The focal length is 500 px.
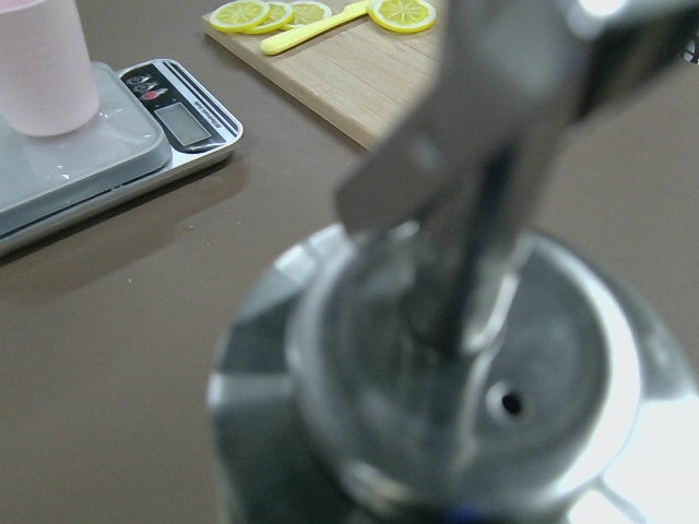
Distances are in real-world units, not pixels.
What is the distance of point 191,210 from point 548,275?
0.270m

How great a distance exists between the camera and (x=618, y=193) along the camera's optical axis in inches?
13.34

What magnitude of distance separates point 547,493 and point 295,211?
10.47 inches

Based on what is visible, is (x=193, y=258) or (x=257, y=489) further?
(x=193, y=258)

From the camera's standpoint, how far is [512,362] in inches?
4.18

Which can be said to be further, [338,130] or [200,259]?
[338,130]

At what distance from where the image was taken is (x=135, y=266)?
30.7 centimetres

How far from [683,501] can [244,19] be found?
48.5cm

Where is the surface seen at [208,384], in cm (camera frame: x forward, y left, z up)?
(25.4, 7.2, -6.3)

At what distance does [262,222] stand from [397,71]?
0.601 ft

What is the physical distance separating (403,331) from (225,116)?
30.9cm

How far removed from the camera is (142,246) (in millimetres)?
318

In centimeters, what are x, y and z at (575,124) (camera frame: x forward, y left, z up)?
(6.8, -3.0, 1.8)

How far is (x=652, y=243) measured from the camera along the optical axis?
0.309 meters

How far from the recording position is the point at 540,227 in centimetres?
32.0

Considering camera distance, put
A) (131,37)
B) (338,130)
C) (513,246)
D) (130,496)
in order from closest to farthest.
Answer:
(513,246)
(130,496)
(338,130)
(131,37)

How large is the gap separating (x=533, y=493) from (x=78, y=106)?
0.343 metres

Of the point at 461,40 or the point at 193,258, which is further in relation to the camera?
the point at 193,258

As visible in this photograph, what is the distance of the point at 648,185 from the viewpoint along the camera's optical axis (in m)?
0.344

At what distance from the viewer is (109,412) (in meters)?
0.247

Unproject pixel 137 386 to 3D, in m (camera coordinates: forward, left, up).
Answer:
(0.255, 0.108, -0.064)

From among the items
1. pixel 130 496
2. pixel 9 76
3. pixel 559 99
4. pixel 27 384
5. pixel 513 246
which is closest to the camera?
pixel 559 99

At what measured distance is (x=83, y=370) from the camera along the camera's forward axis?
0.860 ft
